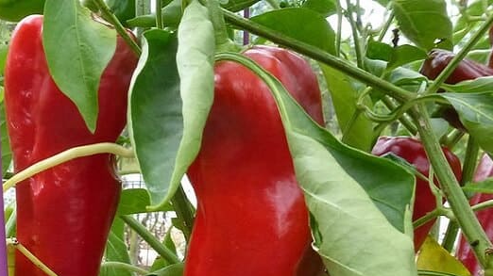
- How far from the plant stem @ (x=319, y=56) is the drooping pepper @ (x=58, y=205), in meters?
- 0.128 metres.
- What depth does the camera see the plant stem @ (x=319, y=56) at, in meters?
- 0.368 metres.
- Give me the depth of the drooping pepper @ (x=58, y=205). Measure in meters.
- 0.416 metres.
